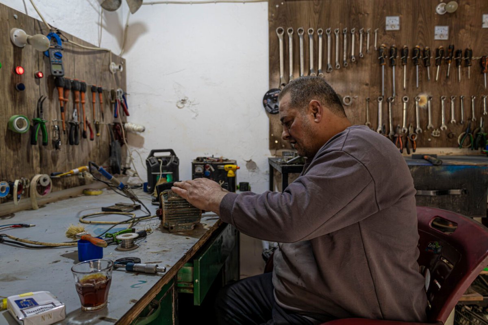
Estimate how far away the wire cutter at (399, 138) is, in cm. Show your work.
Opposite edges: (397, 125), (400, 152)
True size parallel to the image plane ≈ 21.3 cm
Size in the image = sqrt((400 - 397)^2 + (152 - 125)^2) = 27 px
Focal length ≈ 310 px
Depth = focal length * true size / size in the image = 310 * 21.3 / 27 = 244.6 cm
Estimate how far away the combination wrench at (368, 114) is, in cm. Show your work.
Opposite edges: (367, 97), (368, 127)
True size parallel to the image plane ≈ 23.3 cm
Size in the image = sqrt((368 - 367)^2 + (127 - 97)^2) = 30 px
Depth = focal length * true size / size in the image = 310 * 23.3 / 30 = 240.8 cm
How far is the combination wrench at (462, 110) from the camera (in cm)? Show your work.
Opposite edges: (462, 95), (461, 124)
True size parallel to the image plane ≈ 22.2 cm
Size in the image = sqrt((462 - 461)^2 + (124 - 95)^2) = 29 px
Depth = focal length * true size / size in the image = 310 * 22.2 / 29 = 237.3 cm
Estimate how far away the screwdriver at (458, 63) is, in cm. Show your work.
Opposite edges: (460, 49), (458, 81)
True size parallel to the image plane ≈ 24.6 cm
Size in the image = sqrt((460 - 458)^2 + (81 - 49)^2) = 32 px
Depth = focal length * true size / size in the image = 310 * 24.6 / 32 = 238.3 cm
